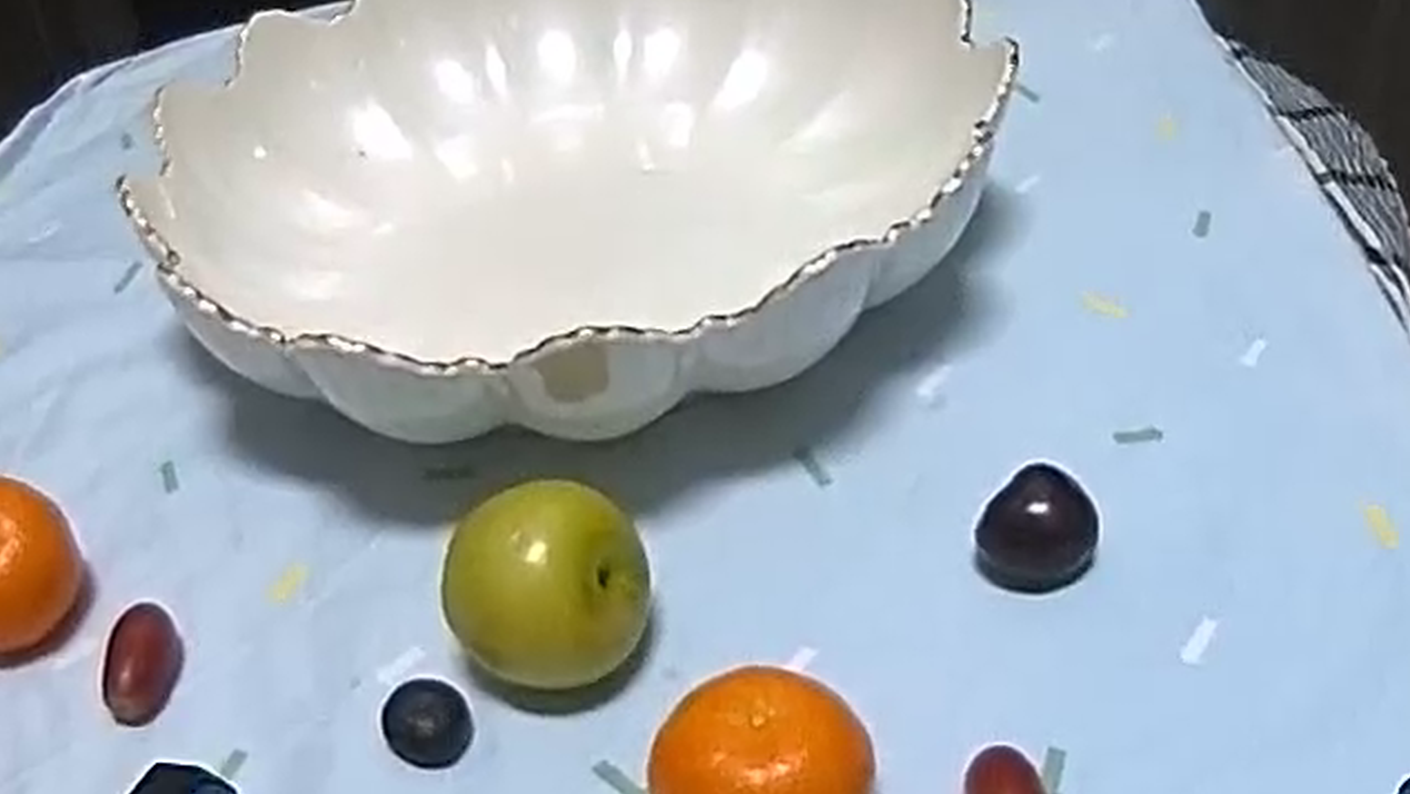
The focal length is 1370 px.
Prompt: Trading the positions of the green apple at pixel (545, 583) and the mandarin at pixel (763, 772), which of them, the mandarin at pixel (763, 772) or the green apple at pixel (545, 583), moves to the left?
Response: the mandarin

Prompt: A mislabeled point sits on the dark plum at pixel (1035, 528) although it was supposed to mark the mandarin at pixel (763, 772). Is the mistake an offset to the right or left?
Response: right

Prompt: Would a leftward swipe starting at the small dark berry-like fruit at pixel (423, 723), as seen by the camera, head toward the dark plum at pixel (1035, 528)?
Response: no

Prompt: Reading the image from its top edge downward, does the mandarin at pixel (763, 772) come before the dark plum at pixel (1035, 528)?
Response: no

